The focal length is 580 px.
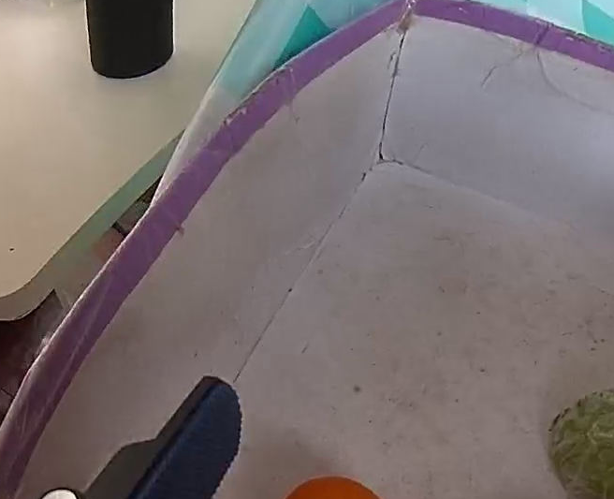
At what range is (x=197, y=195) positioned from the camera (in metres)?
0.192

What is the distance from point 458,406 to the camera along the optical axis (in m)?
0.255

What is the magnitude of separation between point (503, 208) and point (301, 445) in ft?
0.628

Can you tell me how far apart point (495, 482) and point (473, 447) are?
19mm

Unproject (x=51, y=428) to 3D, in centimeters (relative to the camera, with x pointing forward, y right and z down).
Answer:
(13.9, -7.1, 4.6)

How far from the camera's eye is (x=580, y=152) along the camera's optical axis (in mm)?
301

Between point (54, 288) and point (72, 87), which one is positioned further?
point (72, 87)

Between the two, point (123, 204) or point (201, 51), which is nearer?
point (123, 204)

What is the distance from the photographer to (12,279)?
27.1 cm

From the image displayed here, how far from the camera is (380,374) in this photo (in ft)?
0.877

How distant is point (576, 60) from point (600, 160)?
64 millimetres

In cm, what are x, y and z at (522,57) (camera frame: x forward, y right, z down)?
(28.3, 11.3, -10.4)

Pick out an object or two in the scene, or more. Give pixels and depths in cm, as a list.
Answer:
- purple-rimmed white cardboard box [331, 46]: 24.1 cm

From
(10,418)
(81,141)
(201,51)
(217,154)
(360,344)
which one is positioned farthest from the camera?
(201,51)

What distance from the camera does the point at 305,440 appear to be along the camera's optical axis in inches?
9.66

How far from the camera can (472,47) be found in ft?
0.951

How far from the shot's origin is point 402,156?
0.355 metres

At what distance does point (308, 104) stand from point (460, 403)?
15.2 cm
